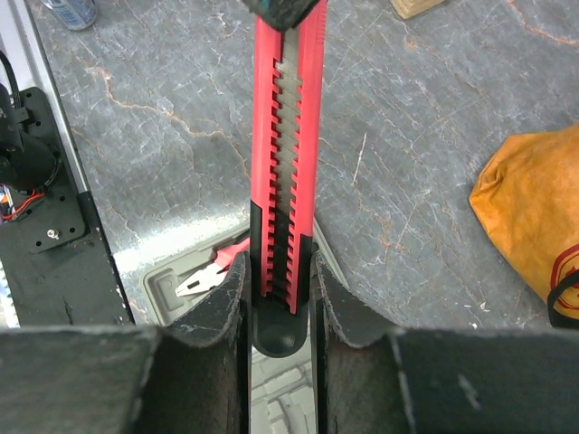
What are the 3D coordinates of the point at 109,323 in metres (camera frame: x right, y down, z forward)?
(-0.200, 0.118, 0.396)

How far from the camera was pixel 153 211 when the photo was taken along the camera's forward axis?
1.368ft

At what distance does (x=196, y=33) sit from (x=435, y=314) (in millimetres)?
452

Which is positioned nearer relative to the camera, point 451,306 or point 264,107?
point 264,107

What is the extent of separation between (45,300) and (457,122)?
0.528 m

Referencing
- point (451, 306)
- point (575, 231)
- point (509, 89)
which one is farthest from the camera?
point (509, 89)

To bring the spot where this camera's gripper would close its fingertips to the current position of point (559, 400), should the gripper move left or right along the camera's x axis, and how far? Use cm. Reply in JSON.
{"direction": "right", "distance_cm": 2.6}

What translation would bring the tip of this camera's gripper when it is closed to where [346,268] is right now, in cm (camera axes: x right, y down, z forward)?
(7.0, 4.0, 25.7)

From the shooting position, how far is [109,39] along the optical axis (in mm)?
453

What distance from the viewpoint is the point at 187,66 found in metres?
0.446

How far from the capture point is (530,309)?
0.399 metres

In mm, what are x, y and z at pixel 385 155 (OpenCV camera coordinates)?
(118, -75, 428)

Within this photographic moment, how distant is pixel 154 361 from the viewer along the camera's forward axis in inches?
1.30

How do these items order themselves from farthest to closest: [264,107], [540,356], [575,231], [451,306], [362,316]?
[451,306] → [575,231] → [264,107] → [362,316] → [540,356]

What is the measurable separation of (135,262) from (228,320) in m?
0.367

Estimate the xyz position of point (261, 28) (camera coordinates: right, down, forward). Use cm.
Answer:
(-0.9, -6.2, 11.6)

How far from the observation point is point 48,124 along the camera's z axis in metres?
0.426

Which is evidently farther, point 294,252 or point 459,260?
point 459,260

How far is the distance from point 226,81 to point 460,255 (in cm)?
35.2

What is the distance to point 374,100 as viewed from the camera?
0.439 m

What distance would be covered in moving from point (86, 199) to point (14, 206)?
77mm

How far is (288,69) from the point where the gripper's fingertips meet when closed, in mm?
74

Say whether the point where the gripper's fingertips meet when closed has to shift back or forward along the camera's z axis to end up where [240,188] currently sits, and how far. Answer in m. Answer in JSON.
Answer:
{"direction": "forward", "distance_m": 0.272}

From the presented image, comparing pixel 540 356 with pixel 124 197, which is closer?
pixel 540 356

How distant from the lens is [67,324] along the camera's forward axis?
15.46 inches

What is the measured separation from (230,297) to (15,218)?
43.0cm

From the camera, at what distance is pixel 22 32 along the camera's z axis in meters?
0.452
